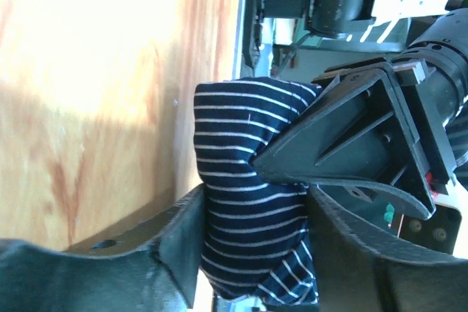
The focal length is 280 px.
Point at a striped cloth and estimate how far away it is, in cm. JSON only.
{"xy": [257, 264], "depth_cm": 12.8}
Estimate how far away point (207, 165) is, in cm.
12.7
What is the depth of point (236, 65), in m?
0.292
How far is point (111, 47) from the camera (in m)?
0.084
